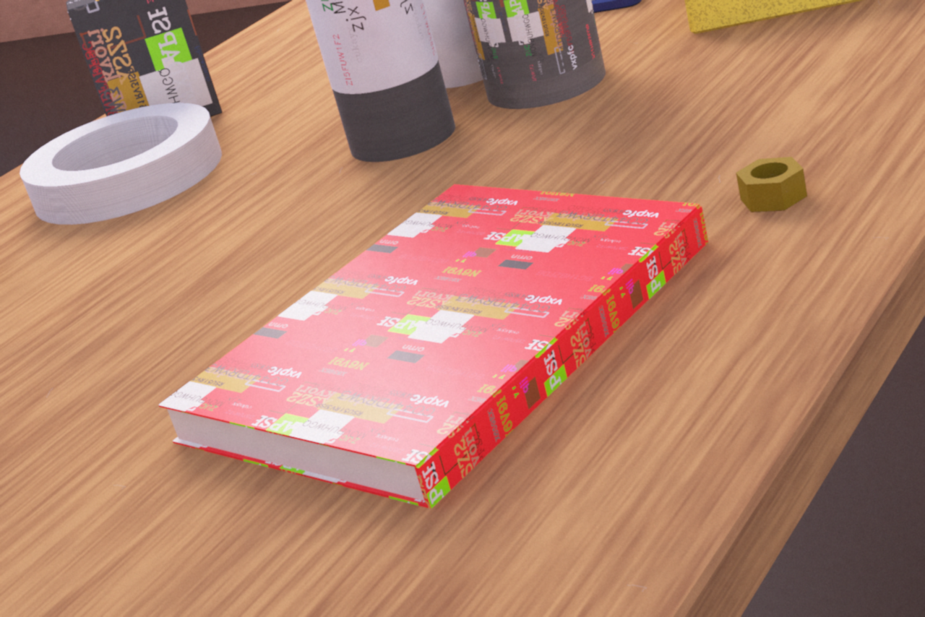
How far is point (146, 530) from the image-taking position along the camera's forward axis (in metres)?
0.550

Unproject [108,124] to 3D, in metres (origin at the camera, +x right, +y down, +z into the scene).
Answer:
(-0.213, -0.111, 0.917)

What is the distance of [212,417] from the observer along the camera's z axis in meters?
0.575

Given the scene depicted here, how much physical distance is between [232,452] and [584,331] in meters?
0.143

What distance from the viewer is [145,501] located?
0.568 metres

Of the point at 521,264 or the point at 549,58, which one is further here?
the point at 549,58

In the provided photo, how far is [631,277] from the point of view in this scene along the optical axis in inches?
23.63

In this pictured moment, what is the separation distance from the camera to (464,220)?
679 millimetres

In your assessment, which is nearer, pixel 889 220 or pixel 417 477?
pixel 417 477

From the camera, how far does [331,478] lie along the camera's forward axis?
0.549 m

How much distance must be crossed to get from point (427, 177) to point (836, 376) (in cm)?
30.7

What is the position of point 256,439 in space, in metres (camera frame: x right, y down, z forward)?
(-0.077, 0.049, 0.567)

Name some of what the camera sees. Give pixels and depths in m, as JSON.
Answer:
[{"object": "nut", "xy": [771, 184], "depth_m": 0.649}]

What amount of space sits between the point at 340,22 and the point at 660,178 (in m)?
0.192

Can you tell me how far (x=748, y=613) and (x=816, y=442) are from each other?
95.8 centimetres

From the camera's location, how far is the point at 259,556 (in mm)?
518

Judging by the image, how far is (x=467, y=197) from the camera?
70.2cm
